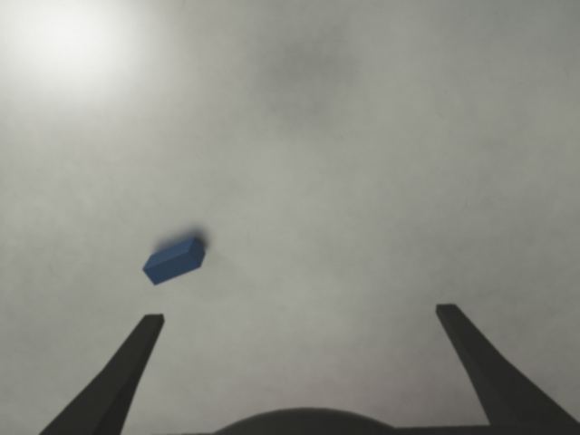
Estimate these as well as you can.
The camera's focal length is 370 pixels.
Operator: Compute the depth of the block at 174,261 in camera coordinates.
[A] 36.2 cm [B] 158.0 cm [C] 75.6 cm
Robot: A
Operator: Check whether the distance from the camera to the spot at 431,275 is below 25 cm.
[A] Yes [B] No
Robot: B
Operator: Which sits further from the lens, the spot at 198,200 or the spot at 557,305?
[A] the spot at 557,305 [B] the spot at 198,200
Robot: A
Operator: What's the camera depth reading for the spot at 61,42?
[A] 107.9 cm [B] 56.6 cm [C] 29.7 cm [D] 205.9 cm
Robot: C
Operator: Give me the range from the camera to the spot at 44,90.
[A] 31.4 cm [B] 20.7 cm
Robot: A
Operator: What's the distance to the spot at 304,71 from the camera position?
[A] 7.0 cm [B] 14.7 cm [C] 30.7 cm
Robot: C
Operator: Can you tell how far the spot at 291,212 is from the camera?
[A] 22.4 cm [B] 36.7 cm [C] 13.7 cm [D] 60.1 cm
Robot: B
